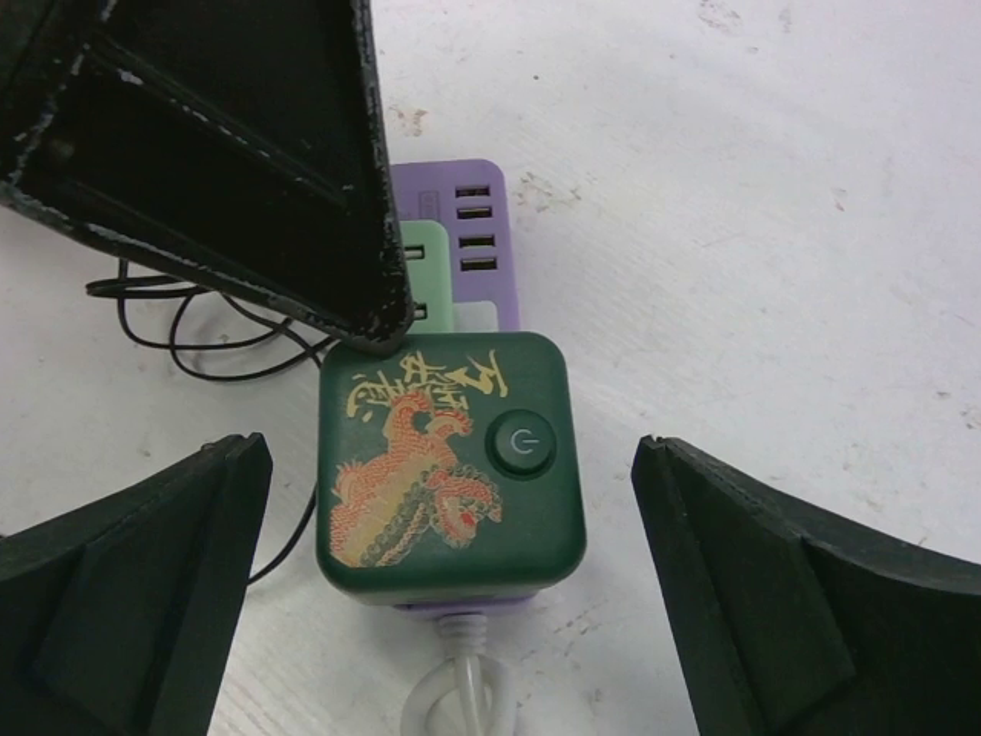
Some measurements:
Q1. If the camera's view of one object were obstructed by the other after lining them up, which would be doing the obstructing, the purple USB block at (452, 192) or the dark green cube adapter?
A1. the dark green cube adapter

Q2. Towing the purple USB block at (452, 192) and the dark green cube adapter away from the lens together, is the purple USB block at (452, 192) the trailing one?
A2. no

